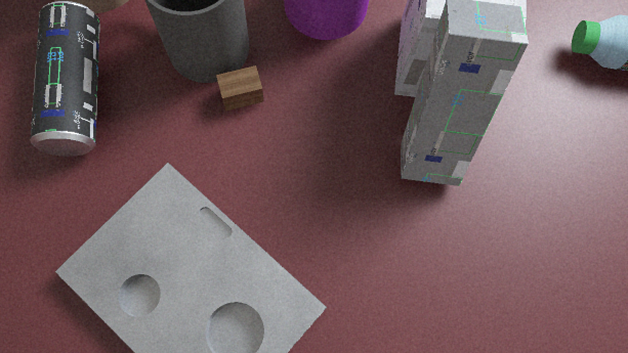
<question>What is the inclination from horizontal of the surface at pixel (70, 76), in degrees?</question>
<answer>28 deg</answer>
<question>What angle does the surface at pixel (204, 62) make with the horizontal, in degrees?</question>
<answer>90 deg</answer>
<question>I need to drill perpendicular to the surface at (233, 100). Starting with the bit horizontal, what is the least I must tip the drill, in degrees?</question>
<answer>1 deg</answer>
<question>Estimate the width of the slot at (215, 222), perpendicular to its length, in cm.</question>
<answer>1.1 cm</answer>
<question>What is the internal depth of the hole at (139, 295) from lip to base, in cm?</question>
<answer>1.6 cm</answer>
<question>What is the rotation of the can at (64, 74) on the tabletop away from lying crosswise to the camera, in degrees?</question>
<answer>86 deg</answer>
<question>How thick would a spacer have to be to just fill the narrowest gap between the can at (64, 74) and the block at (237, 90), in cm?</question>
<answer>10.9 cm</answer>
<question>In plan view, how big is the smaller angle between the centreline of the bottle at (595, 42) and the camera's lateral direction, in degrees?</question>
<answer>9 deg</answer>
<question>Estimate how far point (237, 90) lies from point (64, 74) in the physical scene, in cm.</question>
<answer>14.9 cm</answer>
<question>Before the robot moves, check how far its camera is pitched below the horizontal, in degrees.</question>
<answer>73 deg</answer>
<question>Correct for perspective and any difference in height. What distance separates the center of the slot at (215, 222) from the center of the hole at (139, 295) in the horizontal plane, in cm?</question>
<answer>8.6 cm</answer>
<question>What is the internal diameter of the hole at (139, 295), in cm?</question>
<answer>3.5 cm</answer>
